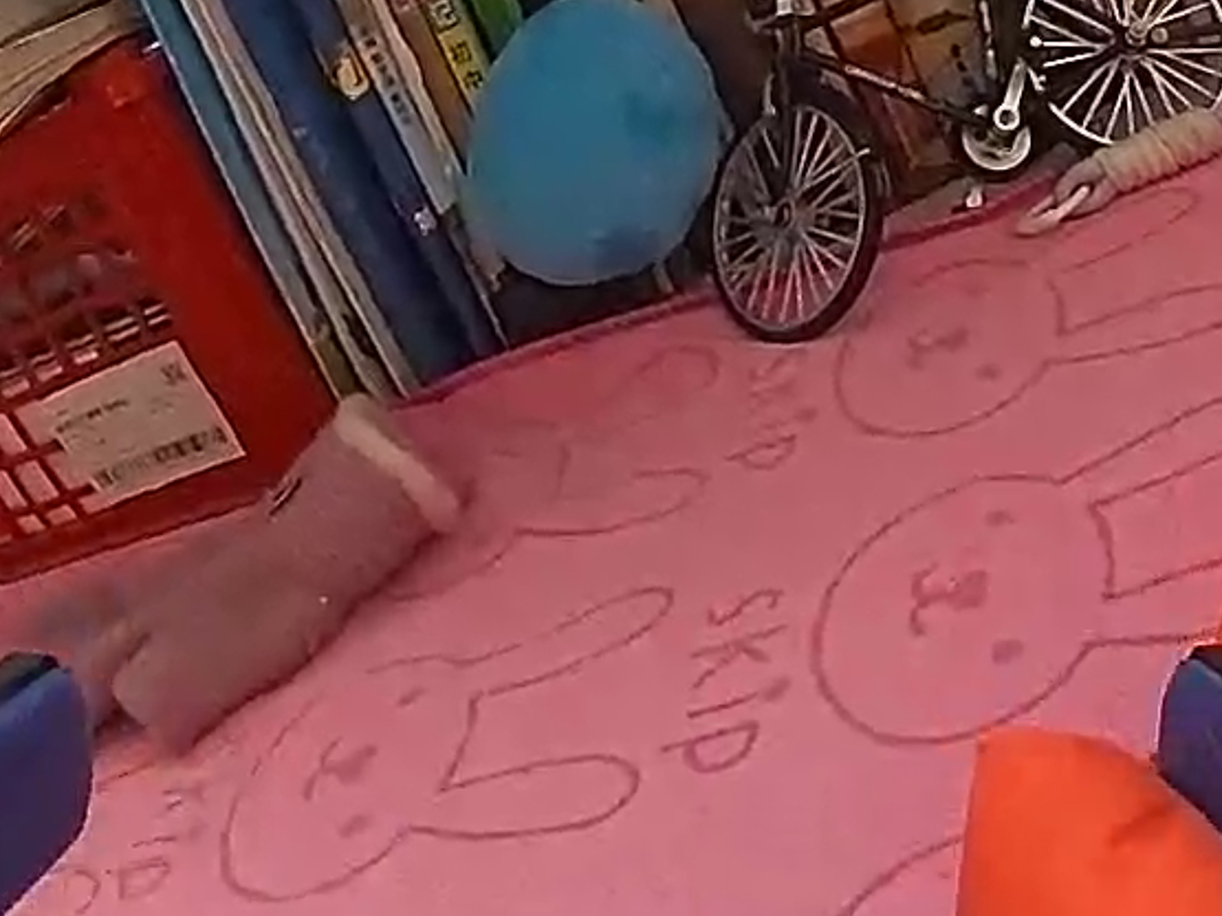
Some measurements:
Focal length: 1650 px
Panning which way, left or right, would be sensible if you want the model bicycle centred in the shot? right
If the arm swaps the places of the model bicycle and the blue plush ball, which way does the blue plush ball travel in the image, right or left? right
